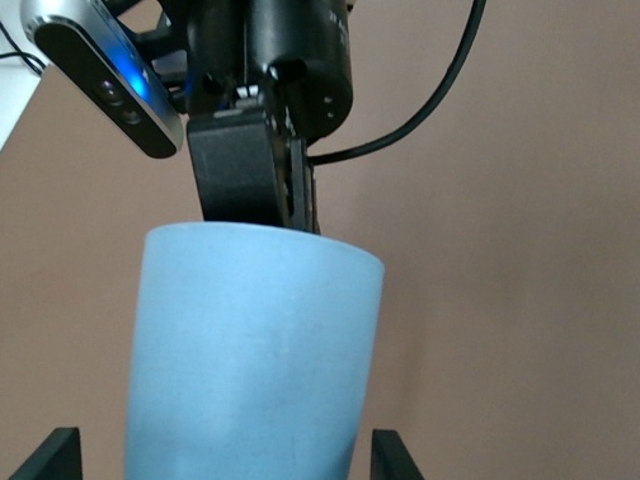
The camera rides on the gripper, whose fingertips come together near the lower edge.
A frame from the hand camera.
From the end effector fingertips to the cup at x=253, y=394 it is 3.3 cm.
